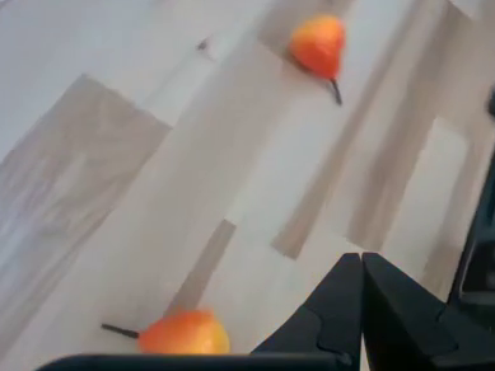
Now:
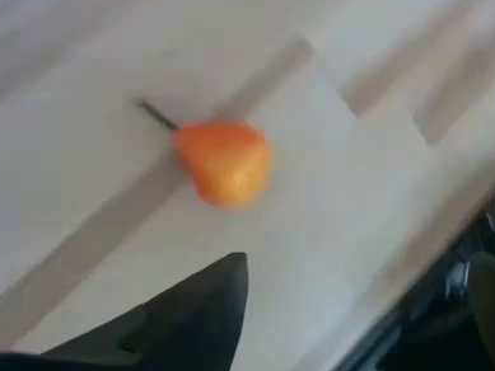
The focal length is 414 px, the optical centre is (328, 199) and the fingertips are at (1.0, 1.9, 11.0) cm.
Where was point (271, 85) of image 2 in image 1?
[210, 267]
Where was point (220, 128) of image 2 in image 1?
[174, 320]
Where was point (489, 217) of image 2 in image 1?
[458, 290]
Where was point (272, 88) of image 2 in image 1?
[212, 268]
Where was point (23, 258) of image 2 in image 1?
out of view
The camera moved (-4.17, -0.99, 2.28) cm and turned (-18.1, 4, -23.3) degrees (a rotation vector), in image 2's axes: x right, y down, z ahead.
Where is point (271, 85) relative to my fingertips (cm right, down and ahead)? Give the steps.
Match in image 1: (210, 267)
Lens distortion: small
Corrected for the turn = (210, 267) rotated by (18.1, -4, 23.3) degrees = (185, 78)
Parallax in x = 185 - 271 = -86 px
Pixels from centre = 185 - 328 = -143 px
Depth = (focal length * move right - pixels from centre * move ahead) / parallax = (414 * (-4.17) - (-143) * 2.28) / (-86) = (-1726.38 - (-326.04)) / (-86) = -1400.34 / (-86) = 16.3 cm
Right of the camera = (x - centre x) * depth / focal length = (271 - 328) * 16.3 / 414 = -2.2 cm
Down from the camera = (y - centre y) * depth / focal length = (85 - 199) * 16.3 / 414 = -4.5 cm
From the fingertips = (right, down, depth) - fingertips = (-2.2, -4.5, 16.3) - (1.0, 1.9, 11.0) = (-3.2, -6.4, 5.3) cm
Between the fingers? no
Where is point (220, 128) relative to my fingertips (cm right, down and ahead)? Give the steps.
Match in image 1: (174, 320)
Lens distortion: small
Corrected for the turn = (174, 320) rotated by (18.1, -4, 23.3) degrees = (134, 114)
Parallax in x = 134 - 220 = -86 px
Pixels from centre = 134 - 328 = -194 px
Depth = (focal length * move right - pixels from centre * move ahead) / parallax = (414 * (-4.17) - (-194) * 2.28) / (-86) = (-1726.38 - (-442.32)) / (-86) = -1284.06 / (-86) = 14.9 cm
Right of the camera = (x - centre x) * depth / focal length = (220 - 328) * 14.9 / 414 = -3.9 cm
Down from the camera = (y - centre y) * depth / focal length = (128 - 199) * 14.9 / 414 = -2.6 cm
From the fingertips = (right, down, depth) - fingertips = (-3.9, -2.6, 14.9) - (1.0, 1.9, 11.0) = (-4.9, -4.5, 3.9) cm
Between the fingers? no
